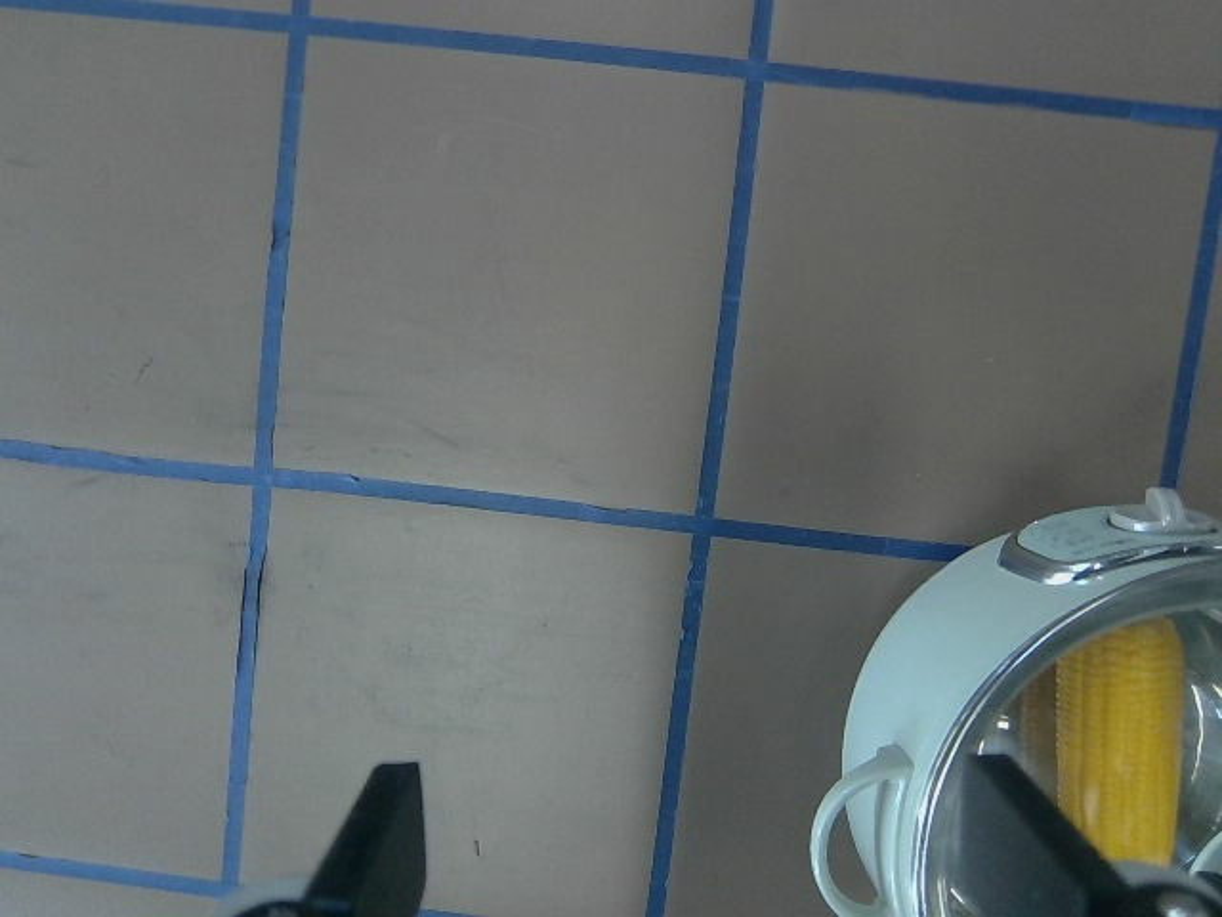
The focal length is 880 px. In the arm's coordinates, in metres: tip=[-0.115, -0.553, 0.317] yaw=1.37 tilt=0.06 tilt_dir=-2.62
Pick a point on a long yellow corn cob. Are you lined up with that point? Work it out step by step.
Long yellow corn cob: at (1121, 682)
Spot straight below the gripper: (662, 531)
Error right in the image ~ 0.197 m
Error up in the image ~ -0.055 m
Image right, in the arm's axes = (cos(yaw), sin(yaw)) = (cos(1.37), sin(1.37)) = (0.199, 0.980)
Image up, in the arm's axes = (-sin(yaw), cos(yaw)) = (-0.980, 0.199)
Move = error right * image right + error up * image up = 0.197 * (0.199, 0.980) + (-0.055) * (-0.980, 0.199) = (0.093, 0.182) m
Target = tip + move = (-0.115, -0.553) + (0.093, 0.182) = (-0.022, -0.371) m
Distance to move = sqrt(0.093**2 + 0.182**2) = 0.204 m
Lined up (within 0.02 m)? 0.204 >= 0.02, so no
